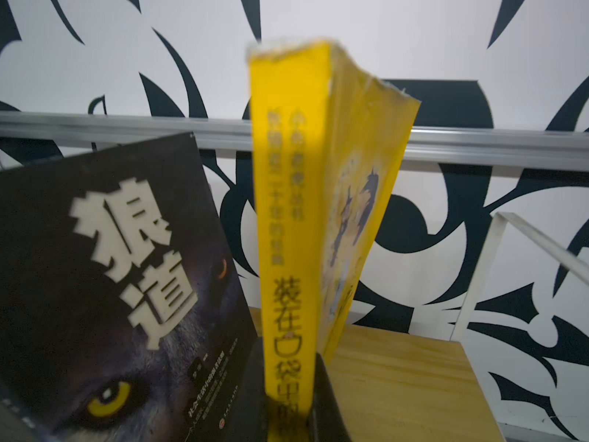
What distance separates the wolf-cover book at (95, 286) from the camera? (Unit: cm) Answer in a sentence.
Seen from the camera, the wolf-cover book at (95, 286) lies at a depth of 12.6 centimeters.

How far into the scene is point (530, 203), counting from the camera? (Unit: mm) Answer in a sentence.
Along the camera's viewing axis, point (530, 203) is 288 millimeters out.

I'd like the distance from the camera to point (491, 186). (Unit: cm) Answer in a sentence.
The range from the camera to point (491, 186) is 29.0 centimeters.

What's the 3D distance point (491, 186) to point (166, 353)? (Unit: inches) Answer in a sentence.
The actual distance between point (491, 186) and point (166, 353) is close to 14.2 inches.

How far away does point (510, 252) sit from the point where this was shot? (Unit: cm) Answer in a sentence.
Relative to the camera, point (510, 252) sits at a depth of 31.6 centimeters.

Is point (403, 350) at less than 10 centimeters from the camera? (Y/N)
N

